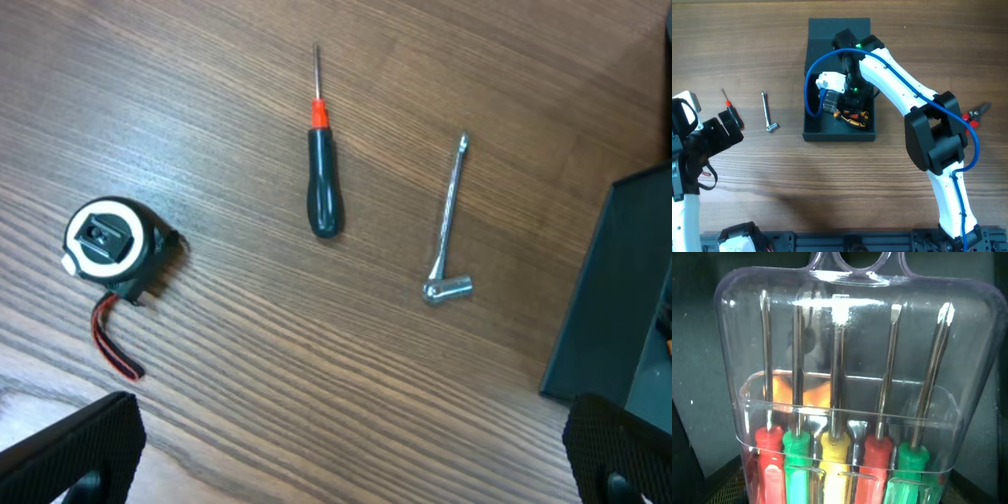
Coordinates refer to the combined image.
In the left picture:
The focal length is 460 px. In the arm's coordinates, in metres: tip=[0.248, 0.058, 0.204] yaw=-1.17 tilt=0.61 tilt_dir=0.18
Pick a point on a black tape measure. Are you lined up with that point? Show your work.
Black tape measure: pixel (112, 244)
Where the gripper would land if lowered straight down: (307, 344)
Offset right in the image ≈ -0.116 m
Offset up in the image ≈ 0.060 m
Image right, in the arm's axes = (cos(yaw), sin(yaw)) = (cos(-1.17), sin(-1.17)) = (0.390, -0.921)
Image up, in the arm's axes = (-sin(yaw), cos(yaw)) = (0.921, 0.390)
Move = offset right * image right + offset up * image up = -0.116 * (0.390, -0.921) + 0.060 * (0.921, 0.390) = (0.010, 0.130) m
Goal = tip + move = (0.248, 0.058) + (0.010, 0.130) = (0.258, 0.188) m
Distance to move = sqrt(0.010^2 + 0.130^2) = 0.130 m
Lined up (within 0.02 m)? 0.130 >= 0.02, so no
